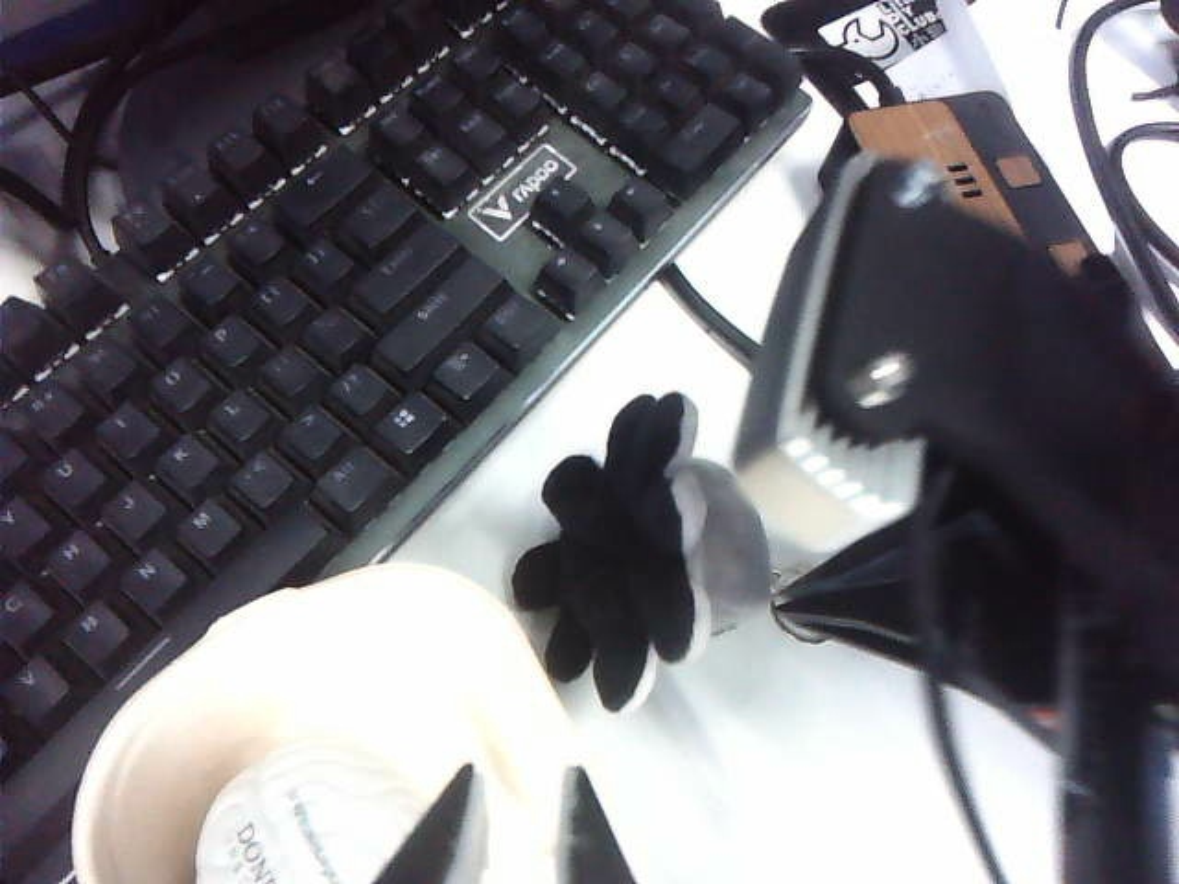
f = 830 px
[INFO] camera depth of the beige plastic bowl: 24.9 cm
